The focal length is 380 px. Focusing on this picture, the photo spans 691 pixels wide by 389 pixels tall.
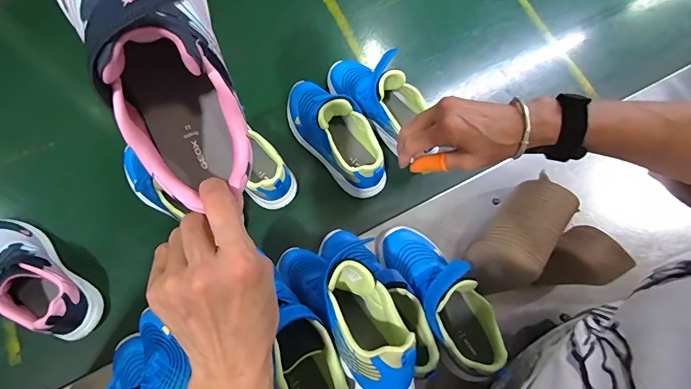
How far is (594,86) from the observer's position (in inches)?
29.64

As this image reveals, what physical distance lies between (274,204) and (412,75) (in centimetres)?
36.8

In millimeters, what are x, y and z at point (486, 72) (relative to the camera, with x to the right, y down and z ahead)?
(260, -229, 735)

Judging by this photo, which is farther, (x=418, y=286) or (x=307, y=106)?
(x=307, y=106)

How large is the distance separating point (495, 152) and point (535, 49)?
504 mm

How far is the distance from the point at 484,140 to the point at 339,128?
328 mm

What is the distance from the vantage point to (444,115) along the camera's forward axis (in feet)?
1.200

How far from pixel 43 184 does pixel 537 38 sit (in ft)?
3.065

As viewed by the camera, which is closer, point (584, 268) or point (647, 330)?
point (647, 330)

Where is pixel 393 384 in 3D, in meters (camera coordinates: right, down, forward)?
(0.044, 0.180, 0.373)

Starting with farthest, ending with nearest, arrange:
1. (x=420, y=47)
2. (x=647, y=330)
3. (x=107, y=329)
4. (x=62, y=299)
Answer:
(x=420, y=47) → (x=107, y=329) → (x=62, y=299) → (x=647, y=330)

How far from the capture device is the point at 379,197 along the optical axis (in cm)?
63.5

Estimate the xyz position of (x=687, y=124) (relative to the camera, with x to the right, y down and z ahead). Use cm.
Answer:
(28.0, -5.8, 33.7)

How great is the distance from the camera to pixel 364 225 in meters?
0.626

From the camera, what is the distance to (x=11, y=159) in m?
0.609

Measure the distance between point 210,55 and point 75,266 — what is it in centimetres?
52.2

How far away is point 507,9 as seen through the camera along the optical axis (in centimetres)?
76.4

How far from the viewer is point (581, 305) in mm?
677

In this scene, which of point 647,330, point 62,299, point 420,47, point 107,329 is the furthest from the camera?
point 420,47

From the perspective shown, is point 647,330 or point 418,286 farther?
point 418,286

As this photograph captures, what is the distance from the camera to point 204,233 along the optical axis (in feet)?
0.758

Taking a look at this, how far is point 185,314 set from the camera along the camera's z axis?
0.221 meters

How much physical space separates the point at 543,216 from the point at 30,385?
29.02 inches
